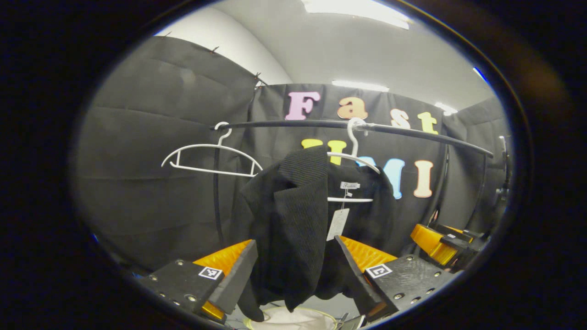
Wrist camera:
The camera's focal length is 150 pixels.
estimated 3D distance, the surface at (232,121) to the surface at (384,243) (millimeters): 1254
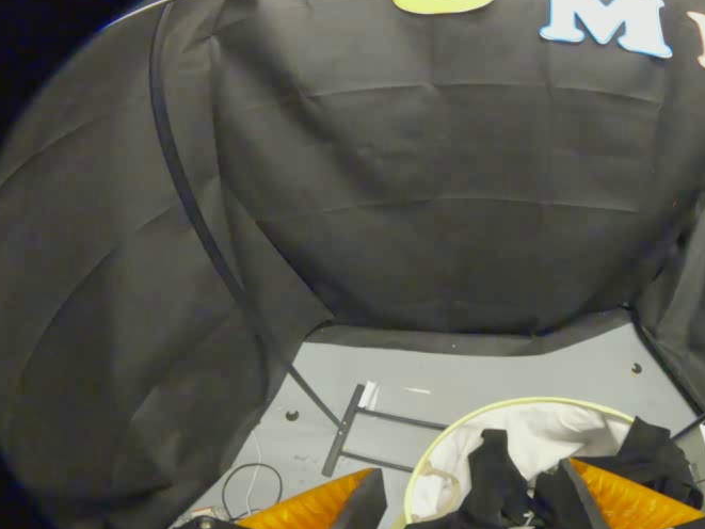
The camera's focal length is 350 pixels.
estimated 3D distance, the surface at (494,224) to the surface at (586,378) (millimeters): 639
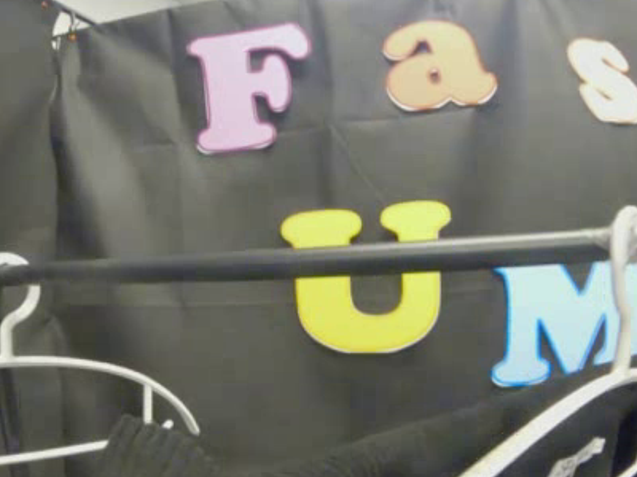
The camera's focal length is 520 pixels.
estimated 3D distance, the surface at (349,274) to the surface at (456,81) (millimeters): 950
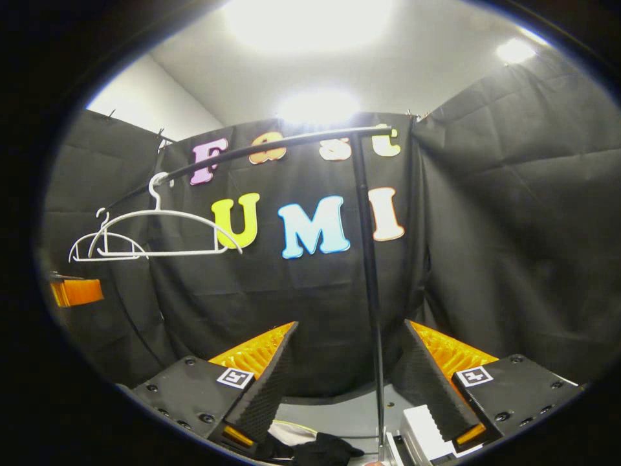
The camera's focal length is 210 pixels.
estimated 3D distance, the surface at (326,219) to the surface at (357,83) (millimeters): 2483
